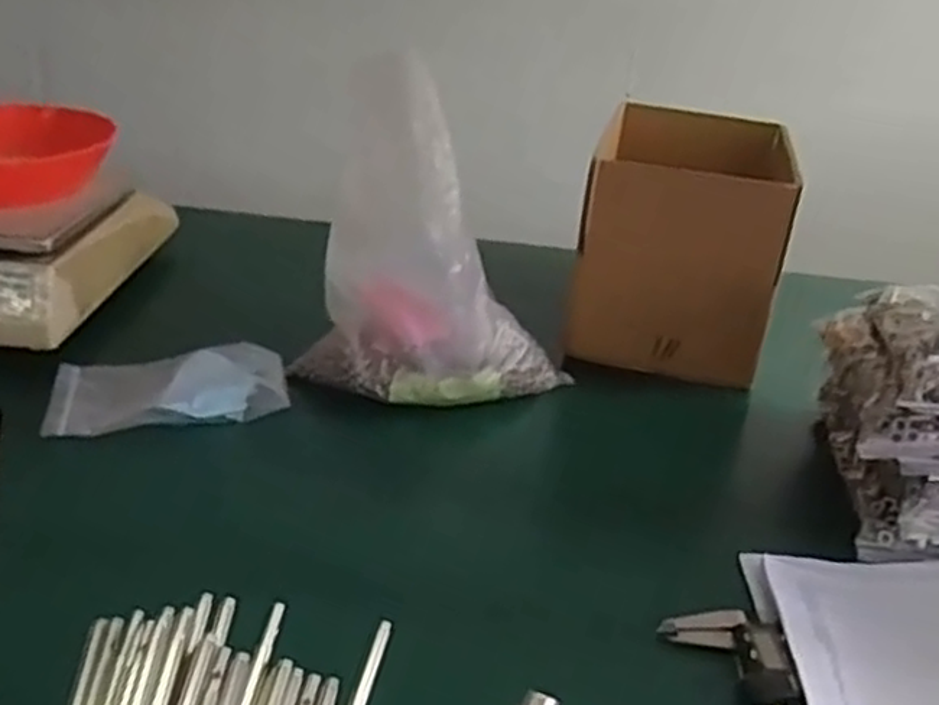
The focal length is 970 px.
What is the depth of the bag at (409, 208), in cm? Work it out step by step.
Opposite edges: (409, 51), (409, 404)
Real size ≈ 27.9 cm
Size in the image = 404 − 51 = 353 px
Depth = focal length × real size ÷ size in the image = 970 × 27.9 ÷ 353 = 76.7 cm
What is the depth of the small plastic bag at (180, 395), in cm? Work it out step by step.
Opposite edges: (47, 406), (285, 377)
Real size ≈ 19.8 cm
Size in the image = √((285 − 47)² + (406 − 377)²) = 240 px
Depth = focal length × real size ÷ size in the image = 970 × 19.8 ÷ 240 = 80.0 cm
